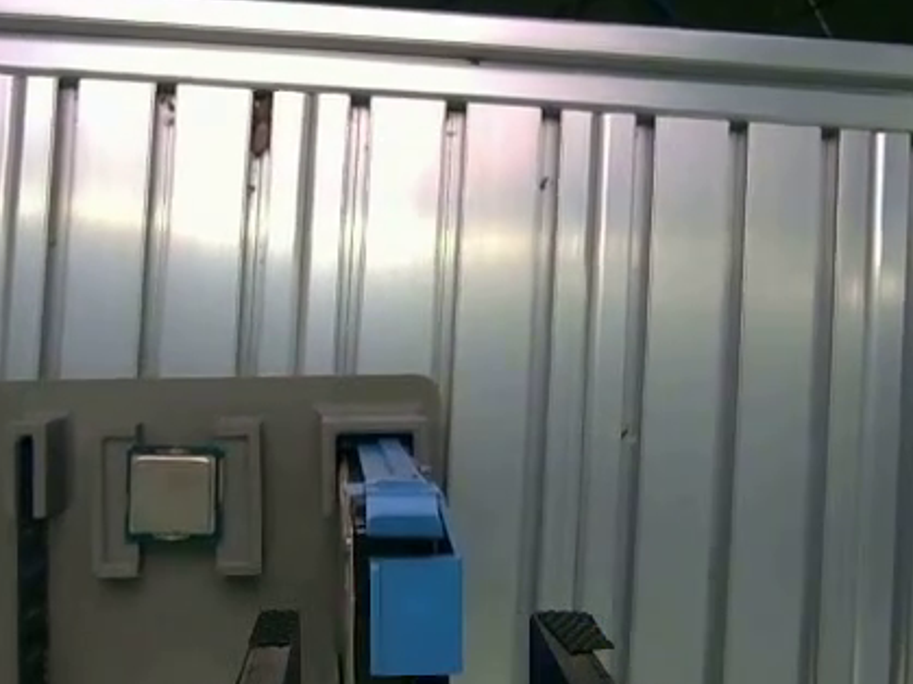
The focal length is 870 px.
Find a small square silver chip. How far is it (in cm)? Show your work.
Location: (171, 493)
Endpoints: (171, 541), (174, 450)
Size in pixels = √((174 − 171)² + (541 − 450)²) = 91 px
Real size ≈ 3.5 cm
Depth = focal length × real size ÷ size in pixels = 870 × 3.5 ÷ 91 = 33.5 cm
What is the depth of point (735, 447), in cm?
35.8
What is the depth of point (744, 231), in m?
0.361
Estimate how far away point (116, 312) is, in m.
0.349
